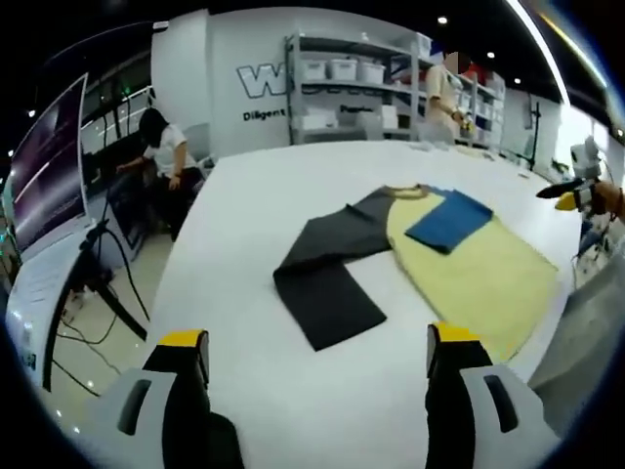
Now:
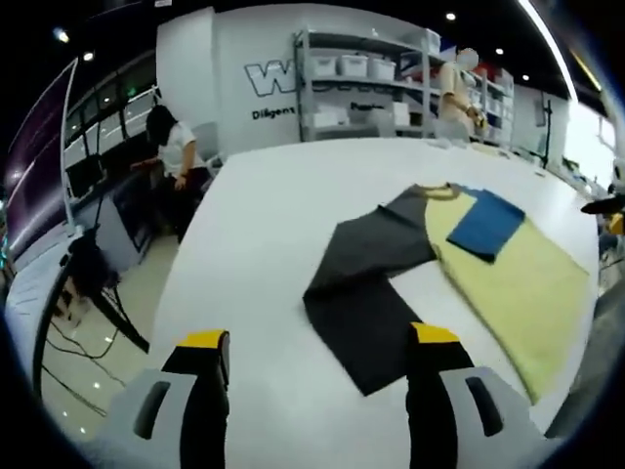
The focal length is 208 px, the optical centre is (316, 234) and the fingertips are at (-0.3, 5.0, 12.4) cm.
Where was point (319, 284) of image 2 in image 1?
[285, 266]
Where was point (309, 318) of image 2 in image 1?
[276, 293]
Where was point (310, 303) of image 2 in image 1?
[279, 281]
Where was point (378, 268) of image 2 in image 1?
[335, 255]
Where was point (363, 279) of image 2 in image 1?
[323, 264]
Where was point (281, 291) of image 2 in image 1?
[255, 273]
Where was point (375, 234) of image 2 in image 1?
[338, 228]
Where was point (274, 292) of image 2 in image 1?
[251, 274]
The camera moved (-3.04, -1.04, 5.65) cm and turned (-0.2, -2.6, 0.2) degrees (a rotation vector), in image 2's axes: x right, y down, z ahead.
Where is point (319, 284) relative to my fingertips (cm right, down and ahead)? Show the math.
In image 1: (285, 266)
Lens distortion: small
With the camera's turn undone = (285, 266) rotated by (0.2, 2.6, -0.2) degrees = (295, 265)
Disparity in x = 295 - 319 = -24 px
Pixels from centre = 295 - 316 = -21 px
Depth = (focal length * move right - pixels from centre * move ahead) / disparity = (208 * (-3.04) - (-21) * 5.65) / (-24) = (-632.32 - (-118.65)) / (-24) = -513.67 / (-24) = 21.4 cm
Right of the camera = (x - centre x) * depth / focal length = (319 - 316) * 21.4 / 208 = 0.3 cm
Down from the camera = (y - centre y) * depth / focal length = (284 - 234) * 21.4 / 208 = 5.1 cm
Offset = (right, down, depth) - fingertips = (0.3, 5.1, 21.4) - (-0.3, 5.0, 12.4) = (0.6, 0.1, 9.0) cm
Between the fingers? no
